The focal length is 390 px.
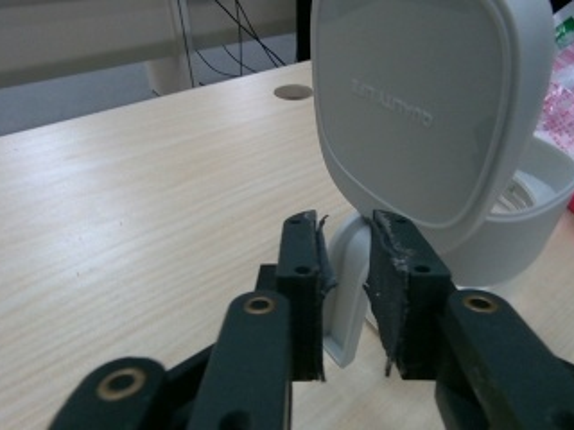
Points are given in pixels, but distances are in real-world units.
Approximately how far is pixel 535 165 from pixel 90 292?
0.829 feet

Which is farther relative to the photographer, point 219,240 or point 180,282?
point 219,240

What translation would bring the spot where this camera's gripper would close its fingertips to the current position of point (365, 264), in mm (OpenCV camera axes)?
(10, 10, 22)

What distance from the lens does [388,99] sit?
0.111 metres

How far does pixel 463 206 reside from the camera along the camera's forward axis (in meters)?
0.103

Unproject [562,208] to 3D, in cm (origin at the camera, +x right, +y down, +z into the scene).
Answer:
(10.7, -0.2, 14.4)

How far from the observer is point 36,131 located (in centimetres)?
40.6

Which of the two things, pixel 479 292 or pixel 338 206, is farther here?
pixel 338 206

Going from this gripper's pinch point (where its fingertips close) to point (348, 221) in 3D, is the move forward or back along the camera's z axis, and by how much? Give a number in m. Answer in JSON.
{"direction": "forward", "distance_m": 0.036}

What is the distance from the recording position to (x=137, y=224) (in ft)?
0.957

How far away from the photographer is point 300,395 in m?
0.188

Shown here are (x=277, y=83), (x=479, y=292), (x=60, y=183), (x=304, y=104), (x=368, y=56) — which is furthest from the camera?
(x=277, y=83)

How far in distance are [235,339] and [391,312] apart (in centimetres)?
3.6

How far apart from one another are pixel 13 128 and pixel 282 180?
2.037 metres

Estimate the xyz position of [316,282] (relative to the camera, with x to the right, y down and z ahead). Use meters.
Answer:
(0.006, 0.014, 0.078)

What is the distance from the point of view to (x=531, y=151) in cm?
16.9

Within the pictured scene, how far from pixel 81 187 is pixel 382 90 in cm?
29.2

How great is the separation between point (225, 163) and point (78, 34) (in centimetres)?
141.1

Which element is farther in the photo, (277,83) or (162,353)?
(277,83)

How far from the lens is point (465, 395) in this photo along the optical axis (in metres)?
0.065

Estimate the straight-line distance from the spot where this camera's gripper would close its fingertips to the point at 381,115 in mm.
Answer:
39

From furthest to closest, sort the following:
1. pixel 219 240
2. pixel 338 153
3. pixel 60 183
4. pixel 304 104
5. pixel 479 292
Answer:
pixel 304 104, pixel 60 183, pixel 219 240, pixel 338 153, pixel 479 292

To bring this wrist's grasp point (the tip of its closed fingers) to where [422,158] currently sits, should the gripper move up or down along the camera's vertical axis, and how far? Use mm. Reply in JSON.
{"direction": "up", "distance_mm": 24}

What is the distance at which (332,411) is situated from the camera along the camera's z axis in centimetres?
18.1

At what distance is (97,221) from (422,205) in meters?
0.264

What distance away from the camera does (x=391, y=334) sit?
0.082 meters

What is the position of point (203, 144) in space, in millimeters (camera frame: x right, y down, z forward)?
(-80, -68, 382)
